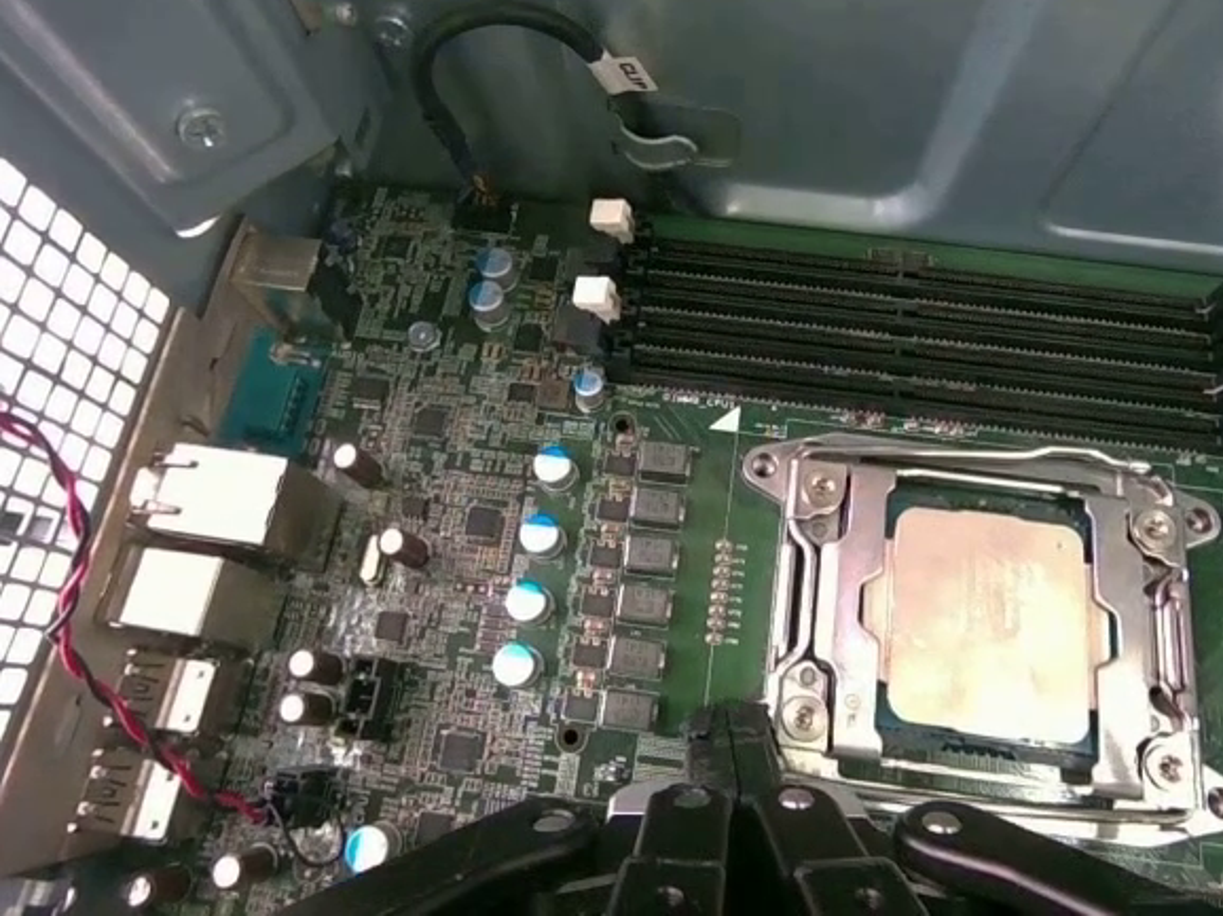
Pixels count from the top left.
### Can you estimate how wide the cpu at 995,623 actually is? No need to be exact. Answer in a sentence.
Side to side, the width of the cpu at 995,623 is about 5 cm.

